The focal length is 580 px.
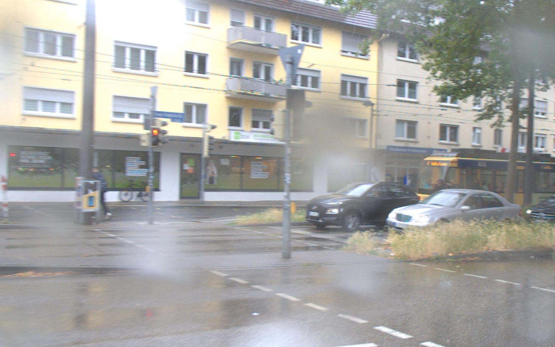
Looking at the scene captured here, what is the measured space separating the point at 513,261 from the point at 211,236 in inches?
291

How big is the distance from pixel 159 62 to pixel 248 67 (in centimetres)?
546

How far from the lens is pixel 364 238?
42.6ft

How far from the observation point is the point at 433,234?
1266 cm

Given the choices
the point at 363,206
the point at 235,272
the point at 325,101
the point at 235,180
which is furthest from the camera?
the point at 325,101

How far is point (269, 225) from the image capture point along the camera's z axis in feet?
62.0

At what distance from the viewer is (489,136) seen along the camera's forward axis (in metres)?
46.1

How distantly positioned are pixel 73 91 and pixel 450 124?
90.4 feet

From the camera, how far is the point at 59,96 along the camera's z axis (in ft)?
97.1

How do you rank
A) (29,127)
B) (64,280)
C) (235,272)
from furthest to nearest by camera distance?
(29,127)
(235,272)
(64,280)

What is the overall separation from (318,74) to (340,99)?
7.48 feet

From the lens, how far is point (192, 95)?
108 ft

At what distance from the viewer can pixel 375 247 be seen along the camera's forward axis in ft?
43.4

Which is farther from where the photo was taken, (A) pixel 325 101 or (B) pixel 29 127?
(A) pixel 325 101

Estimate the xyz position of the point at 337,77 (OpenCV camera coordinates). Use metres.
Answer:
(3.98, -6.13, 38.23)

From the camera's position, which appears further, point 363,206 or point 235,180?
point 235,180

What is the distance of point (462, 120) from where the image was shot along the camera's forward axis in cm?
4450

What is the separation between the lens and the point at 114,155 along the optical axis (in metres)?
30.8

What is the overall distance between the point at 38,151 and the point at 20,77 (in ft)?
17.7

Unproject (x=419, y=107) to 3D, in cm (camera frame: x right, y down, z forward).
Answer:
(1046, -463, 4209)

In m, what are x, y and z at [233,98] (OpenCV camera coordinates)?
(-2.60, -4.26, 34.35)

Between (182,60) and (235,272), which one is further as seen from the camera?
(182,60)

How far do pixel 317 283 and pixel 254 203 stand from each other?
26.4 metres
